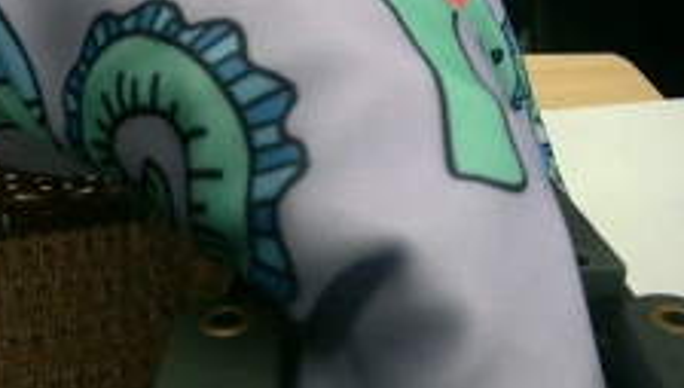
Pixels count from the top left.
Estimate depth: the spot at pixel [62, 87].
3.1 inches.
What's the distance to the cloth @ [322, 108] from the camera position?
2.7 inches.
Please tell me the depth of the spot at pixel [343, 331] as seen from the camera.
2.8 inches.
